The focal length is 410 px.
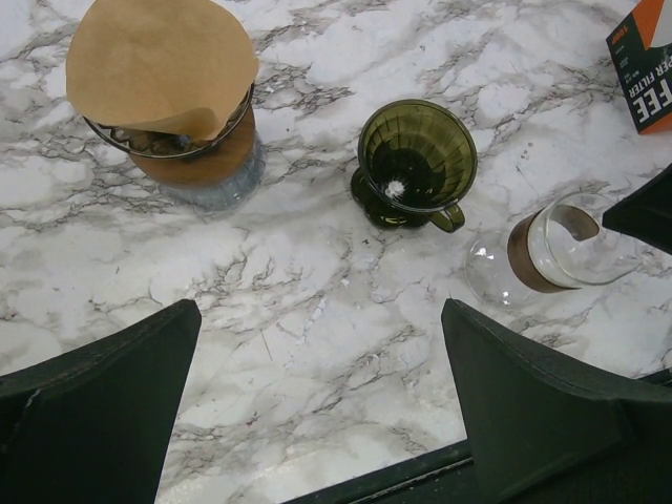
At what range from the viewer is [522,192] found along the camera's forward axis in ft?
1.483

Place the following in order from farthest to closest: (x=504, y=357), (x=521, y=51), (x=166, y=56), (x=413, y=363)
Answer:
1. (x=521, y=51)
2. (x=413, y=363)
3. (x=166, y=56)
4. (x=504, y=357)

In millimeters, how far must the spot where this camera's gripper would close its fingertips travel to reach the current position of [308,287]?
257

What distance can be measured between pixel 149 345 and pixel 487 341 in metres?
0.089

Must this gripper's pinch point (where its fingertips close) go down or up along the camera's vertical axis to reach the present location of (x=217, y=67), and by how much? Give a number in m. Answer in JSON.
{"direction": "up", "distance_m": 0.135}

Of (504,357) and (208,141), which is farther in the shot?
(208,141)

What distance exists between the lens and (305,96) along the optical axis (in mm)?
446

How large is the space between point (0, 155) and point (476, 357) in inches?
18.94

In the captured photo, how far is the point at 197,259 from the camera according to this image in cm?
39.8

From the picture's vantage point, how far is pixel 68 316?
1.229 ft

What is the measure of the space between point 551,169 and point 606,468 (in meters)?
0.466

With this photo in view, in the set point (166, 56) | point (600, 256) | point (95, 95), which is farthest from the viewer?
point (600, 256)

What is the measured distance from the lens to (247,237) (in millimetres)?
408

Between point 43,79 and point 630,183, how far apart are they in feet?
2.131

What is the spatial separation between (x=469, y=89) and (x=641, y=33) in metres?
0.198

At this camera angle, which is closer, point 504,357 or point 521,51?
point 504,357

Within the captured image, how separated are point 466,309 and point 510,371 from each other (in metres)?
0.040

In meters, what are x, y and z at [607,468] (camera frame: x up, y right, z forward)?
(-0.032, 0.040, 0.061)

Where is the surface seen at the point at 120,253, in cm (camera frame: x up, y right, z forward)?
(0.3, -21.0, 39.1)

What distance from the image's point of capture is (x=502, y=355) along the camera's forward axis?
0.096m

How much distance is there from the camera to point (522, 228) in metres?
0.341

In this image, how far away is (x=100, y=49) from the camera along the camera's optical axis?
0.252 metres

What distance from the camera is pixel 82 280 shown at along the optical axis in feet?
1.253

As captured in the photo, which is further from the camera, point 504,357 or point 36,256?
point 36,256

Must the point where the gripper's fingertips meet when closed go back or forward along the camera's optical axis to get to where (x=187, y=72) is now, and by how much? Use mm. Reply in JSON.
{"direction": "forward", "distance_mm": 108}

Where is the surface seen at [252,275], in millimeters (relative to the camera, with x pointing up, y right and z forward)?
(-18, -85, 401)

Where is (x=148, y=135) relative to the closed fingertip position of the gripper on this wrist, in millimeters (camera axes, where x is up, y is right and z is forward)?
(97, -116, 113)
